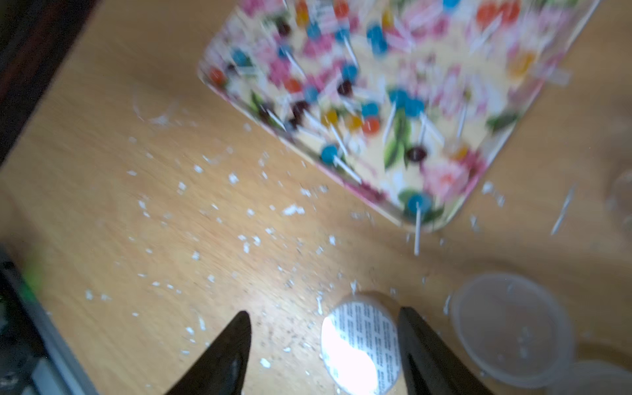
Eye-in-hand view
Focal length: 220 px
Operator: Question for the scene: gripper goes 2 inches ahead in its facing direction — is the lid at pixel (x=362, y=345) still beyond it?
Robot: no
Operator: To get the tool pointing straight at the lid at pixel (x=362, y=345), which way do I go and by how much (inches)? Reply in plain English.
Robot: The in-plane displacement between the gripper axis and the lid at pixel (x=362, y=345) amounts to 1.1 inches to the right and 2.4 inches down.
